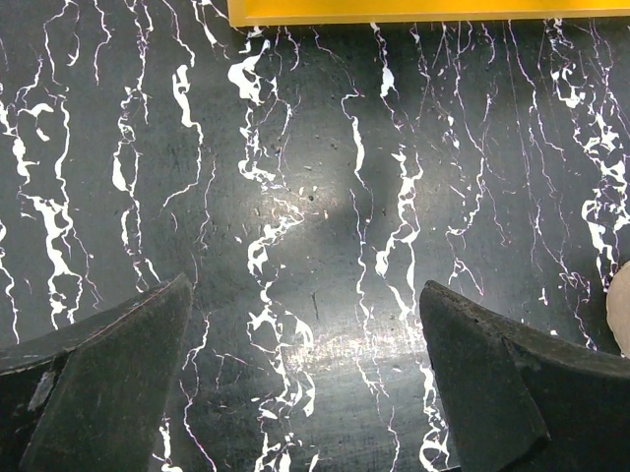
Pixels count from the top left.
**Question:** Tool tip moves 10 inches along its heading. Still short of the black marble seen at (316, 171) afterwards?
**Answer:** no

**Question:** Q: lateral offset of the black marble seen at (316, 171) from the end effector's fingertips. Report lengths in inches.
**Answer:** 0.3 inches right

